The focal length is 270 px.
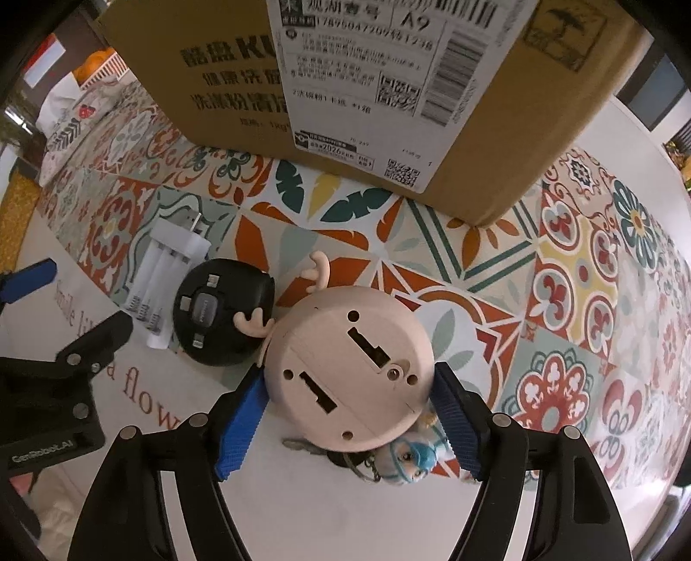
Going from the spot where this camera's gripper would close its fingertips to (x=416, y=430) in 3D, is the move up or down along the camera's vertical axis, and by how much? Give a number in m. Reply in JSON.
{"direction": "down", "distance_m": 0.023}

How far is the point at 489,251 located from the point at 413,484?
139 mm

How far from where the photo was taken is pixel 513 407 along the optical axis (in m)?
0.120

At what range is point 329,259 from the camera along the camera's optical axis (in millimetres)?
141

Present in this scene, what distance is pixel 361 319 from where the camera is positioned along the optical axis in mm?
99

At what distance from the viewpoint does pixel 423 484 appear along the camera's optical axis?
0.116 metres

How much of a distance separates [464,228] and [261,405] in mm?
139

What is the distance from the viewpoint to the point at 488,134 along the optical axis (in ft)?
0.236

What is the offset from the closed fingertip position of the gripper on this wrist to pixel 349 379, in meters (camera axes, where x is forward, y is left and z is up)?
(-0.033, 0.001, 0.006)

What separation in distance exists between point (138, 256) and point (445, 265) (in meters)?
0.210

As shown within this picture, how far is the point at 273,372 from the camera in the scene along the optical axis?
0.098 meters

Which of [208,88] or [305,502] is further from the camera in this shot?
[305,502]

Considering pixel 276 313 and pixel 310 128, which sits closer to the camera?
pixel 310 128

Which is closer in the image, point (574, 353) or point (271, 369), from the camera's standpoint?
point (271, 369)

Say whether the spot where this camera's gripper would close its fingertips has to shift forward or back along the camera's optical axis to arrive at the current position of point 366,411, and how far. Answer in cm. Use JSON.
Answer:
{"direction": "back", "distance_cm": 3.4}

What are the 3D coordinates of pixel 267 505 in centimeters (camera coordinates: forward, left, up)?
(11.8, 4.9, -12.6)

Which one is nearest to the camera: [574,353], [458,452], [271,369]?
[458,452]

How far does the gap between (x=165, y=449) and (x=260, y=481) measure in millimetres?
84

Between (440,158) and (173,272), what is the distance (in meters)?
0.159

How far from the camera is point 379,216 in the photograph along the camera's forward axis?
14.4cm

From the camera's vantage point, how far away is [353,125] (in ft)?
0.324

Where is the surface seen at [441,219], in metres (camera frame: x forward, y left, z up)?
(0.142, -0.053, 0.045)

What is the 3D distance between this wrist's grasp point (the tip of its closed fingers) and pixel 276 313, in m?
0.049

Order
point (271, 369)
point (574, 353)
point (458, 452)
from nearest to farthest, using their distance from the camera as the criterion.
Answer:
point (458, 452), point (271, 369), point (574, 353)

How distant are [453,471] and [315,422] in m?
0.088

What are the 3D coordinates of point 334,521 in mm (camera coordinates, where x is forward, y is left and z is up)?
(114, 8, -132)

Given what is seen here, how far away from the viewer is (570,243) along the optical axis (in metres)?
0.135
